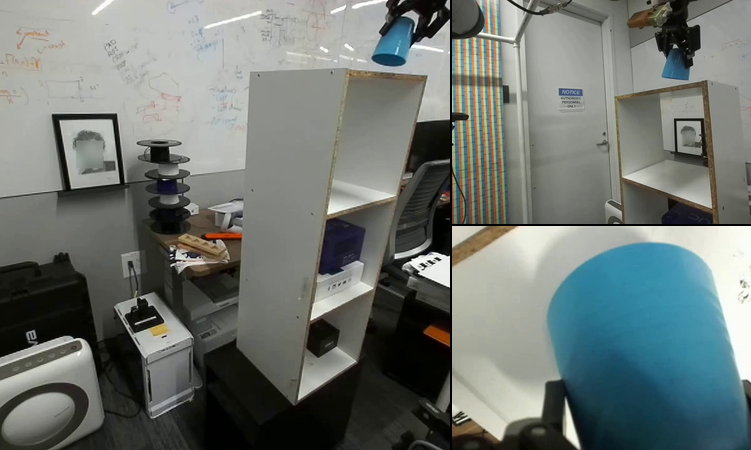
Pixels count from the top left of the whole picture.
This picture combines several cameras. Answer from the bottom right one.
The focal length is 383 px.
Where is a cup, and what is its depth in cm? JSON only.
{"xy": [645, 344], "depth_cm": 13.2}
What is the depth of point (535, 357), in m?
0.223
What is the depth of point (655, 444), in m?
0.121
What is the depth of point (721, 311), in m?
0.154
